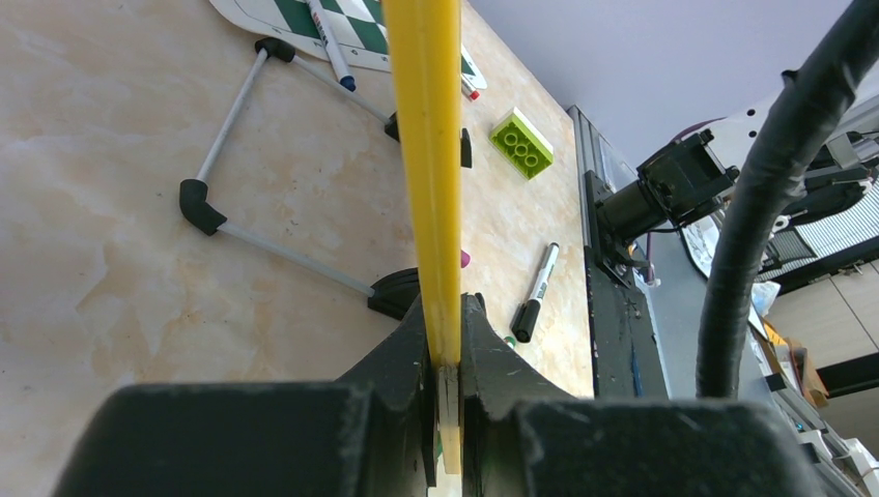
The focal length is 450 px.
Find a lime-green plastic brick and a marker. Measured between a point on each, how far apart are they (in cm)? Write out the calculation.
Lime-green plastic brick: pixel (520, 142), depth ~ 46.6 cm
Marker: pixel (346, 77), depth ~ 31.7 cm
Gap across the image ~ 14.9 cm
Depth gap = 46.6 - 31.7 = 14.9 cm
Total distance = sqrt(gap across the image**2 + depth gap**2) = sqrt(14.9**2 + 14.9**2) = 21.1 cm
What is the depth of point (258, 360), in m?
0.185
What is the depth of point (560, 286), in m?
0.413
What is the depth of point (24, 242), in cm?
15.0
